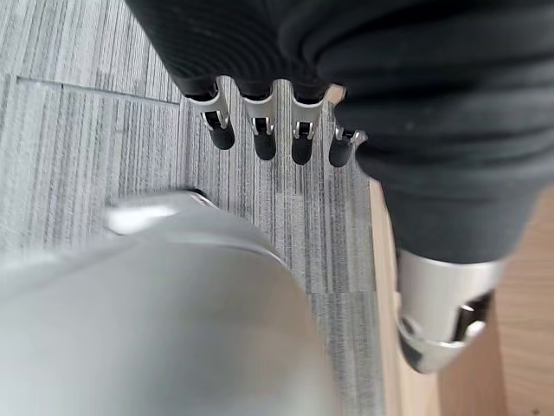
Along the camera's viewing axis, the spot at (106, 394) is 12.3 cm out.
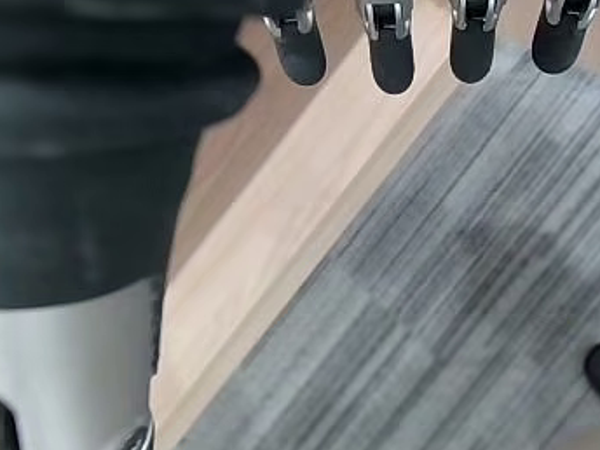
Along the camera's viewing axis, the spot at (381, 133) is 57.4 cm out.
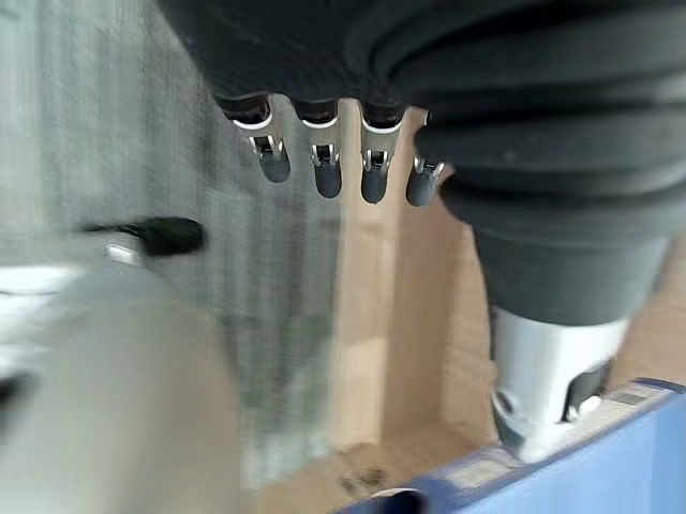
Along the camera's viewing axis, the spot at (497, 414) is 7.7 cm out.
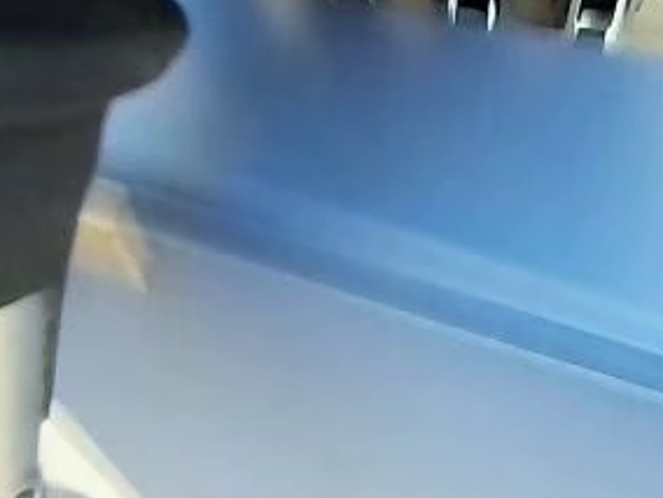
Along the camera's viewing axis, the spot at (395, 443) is 14.0 cm out.
